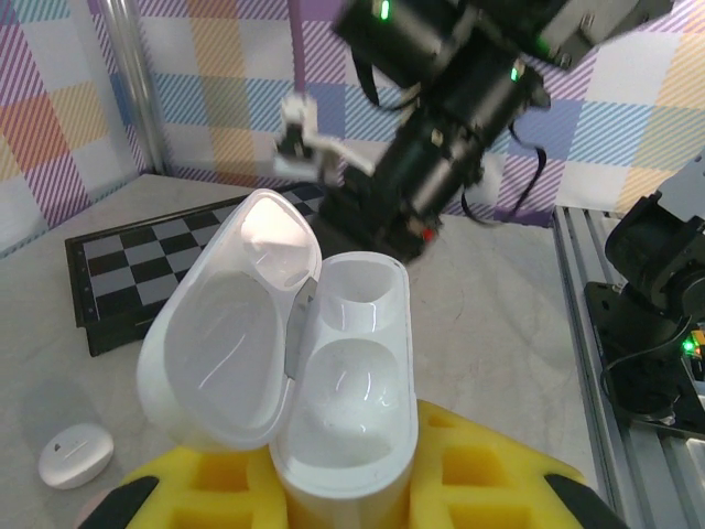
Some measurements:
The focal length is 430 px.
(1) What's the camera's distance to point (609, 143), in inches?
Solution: Point (609, 143) sits about 24.6in away.
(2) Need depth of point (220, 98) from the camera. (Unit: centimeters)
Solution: It's roughly 75.9cm from the lens.
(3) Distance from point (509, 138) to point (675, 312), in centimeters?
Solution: ~38.6cm
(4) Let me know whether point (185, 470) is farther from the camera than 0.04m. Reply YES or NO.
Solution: YES.
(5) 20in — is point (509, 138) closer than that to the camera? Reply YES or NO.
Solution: NO.
